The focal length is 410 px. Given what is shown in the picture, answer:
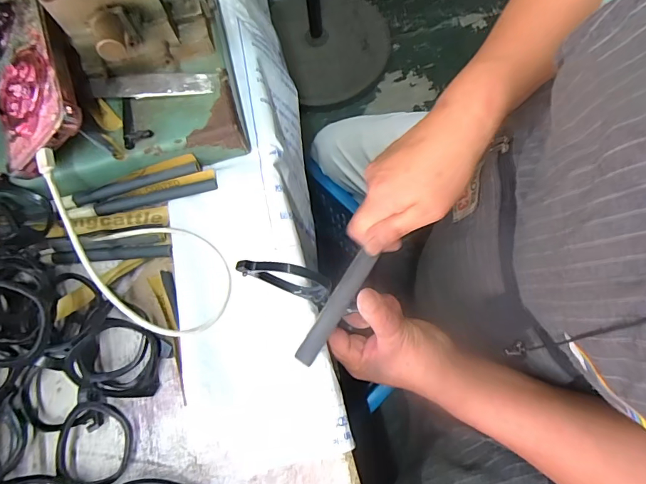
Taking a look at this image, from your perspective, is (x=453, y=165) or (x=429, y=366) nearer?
(x=453, y=165)

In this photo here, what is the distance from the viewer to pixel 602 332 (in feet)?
0.663

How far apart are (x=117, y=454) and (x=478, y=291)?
1.002 feet

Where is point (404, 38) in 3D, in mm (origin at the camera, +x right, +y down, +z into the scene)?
(261, -647, 1297)

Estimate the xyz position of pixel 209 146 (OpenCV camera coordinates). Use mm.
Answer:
(-91, -77, 326)

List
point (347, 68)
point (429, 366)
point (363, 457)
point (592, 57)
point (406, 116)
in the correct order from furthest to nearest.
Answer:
point (347, 68) → point (363, 457) → point (406, 116) → point (429, 366) → point (592, 57)

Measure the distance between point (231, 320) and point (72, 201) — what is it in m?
0.167

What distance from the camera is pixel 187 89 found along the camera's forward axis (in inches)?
12.72

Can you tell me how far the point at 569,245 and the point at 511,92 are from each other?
107 mm

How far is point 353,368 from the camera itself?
325 mm

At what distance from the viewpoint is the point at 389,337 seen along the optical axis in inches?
11.84

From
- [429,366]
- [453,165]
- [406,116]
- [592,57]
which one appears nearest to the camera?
[592,57]

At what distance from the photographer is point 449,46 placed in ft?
4.177

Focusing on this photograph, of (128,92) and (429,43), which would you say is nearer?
(128,92)

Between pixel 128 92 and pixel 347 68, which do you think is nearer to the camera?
pixel 128 92

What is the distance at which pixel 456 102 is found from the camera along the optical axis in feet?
0.889

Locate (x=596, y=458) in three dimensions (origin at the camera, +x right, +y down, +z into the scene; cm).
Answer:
(17.8, 14.1, 26.6)

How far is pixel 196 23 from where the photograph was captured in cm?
32.5

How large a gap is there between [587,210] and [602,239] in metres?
0.016

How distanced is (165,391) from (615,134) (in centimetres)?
31.2

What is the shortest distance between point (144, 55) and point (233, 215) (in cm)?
14.4

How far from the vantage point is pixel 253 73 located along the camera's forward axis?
37.6 cm

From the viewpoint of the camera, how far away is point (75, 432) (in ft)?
0.948
